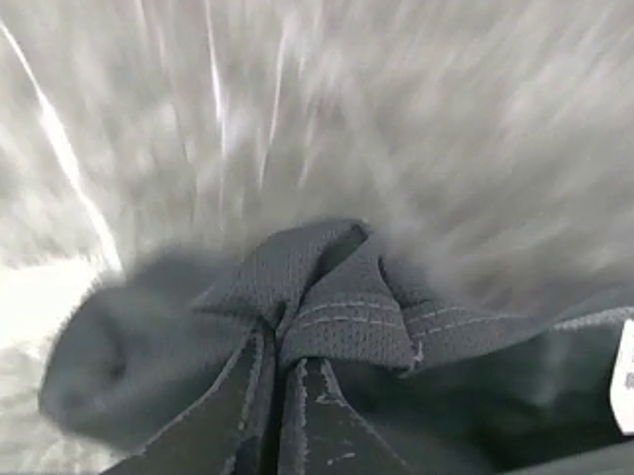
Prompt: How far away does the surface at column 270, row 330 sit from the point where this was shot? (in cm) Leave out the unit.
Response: 14.2

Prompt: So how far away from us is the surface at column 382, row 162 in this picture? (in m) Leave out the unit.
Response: 0.307

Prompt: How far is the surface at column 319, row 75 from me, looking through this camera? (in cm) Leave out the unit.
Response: 30.4

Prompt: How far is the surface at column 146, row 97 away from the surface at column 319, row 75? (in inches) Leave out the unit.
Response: 2.6

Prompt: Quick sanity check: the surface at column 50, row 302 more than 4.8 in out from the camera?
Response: yes

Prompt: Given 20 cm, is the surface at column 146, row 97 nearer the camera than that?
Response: no

